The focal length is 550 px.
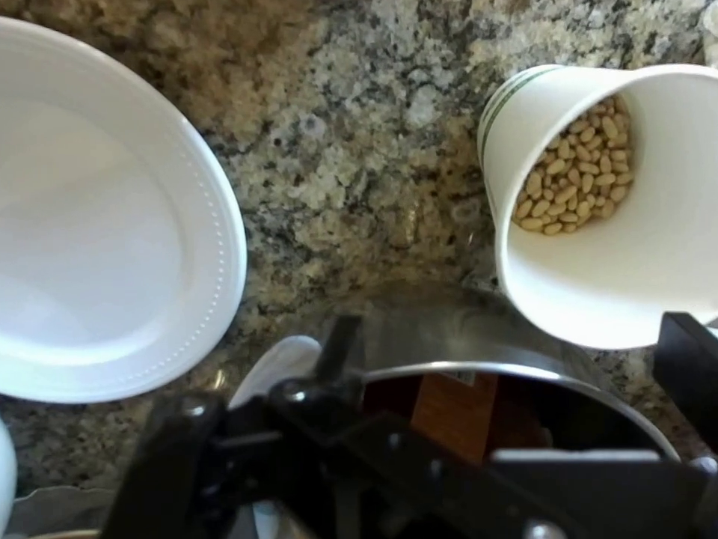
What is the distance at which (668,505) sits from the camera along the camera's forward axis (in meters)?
0.081

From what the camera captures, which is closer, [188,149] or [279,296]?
[188,149]

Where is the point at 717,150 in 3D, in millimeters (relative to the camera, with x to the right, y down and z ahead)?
(119, -40, 173)

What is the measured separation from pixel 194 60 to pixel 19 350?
179mm

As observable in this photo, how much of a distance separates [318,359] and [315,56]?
0.154m

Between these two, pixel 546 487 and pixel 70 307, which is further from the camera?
pixel 70 307

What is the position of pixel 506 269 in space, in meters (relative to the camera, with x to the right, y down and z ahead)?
(0.045, 0.000, 0.165)

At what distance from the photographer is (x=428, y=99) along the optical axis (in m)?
0.244

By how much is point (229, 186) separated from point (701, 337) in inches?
7.74

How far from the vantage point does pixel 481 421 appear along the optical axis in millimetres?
235

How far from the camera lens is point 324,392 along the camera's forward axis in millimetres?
114

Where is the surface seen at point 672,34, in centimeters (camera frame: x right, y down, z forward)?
(13.7, -10.3, 22.9)

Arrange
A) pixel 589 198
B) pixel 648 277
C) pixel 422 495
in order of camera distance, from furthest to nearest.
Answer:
pixel 589 198, pixel 648 277, pixel 422 495

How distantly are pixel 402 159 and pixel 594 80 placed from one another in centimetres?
11.5

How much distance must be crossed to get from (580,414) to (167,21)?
25.2 cm

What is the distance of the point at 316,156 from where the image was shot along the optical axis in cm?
25.7

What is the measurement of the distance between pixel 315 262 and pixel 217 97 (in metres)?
0.090

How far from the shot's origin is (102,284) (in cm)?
28.3

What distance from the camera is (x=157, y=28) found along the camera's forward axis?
23.3cm

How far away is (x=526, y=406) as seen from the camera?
28.0 centimetres

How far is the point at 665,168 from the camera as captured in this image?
20.9cm

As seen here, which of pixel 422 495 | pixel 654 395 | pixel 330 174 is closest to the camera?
pixel 422 495

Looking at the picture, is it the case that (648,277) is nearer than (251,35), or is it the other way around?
(648,277)
